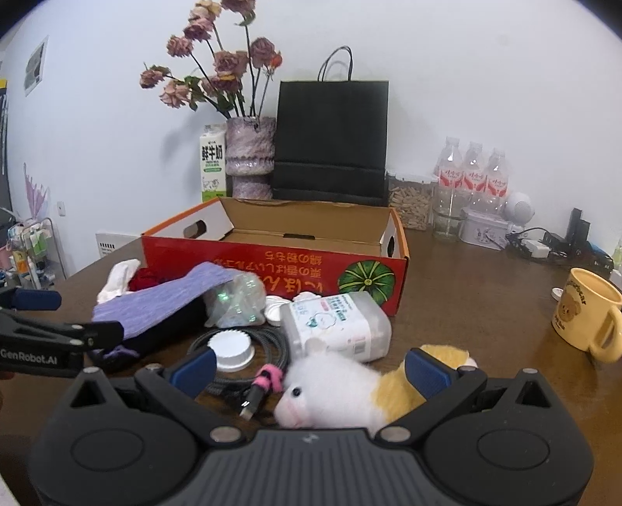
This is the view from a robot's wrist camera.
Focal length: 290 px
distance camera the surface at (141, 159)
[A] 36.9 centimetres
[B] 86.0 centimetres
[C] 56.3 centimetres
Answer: B
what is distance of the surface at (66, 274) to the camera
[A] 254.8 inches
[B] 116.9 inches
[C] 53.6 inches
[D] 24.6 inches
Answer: C
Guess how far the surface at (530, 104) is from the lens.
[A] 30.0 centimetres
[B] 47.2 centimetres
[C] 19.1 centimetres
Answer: B
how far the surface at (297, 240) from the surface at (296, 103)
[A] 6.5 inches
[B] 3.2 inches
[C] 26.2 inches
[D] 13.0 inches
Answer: D
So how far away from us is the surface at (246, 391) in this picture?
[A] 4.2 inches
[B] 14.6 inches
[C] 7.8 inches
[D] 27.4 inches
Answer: C
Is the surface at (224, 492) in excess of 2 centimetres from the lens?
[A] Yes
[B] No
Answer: A
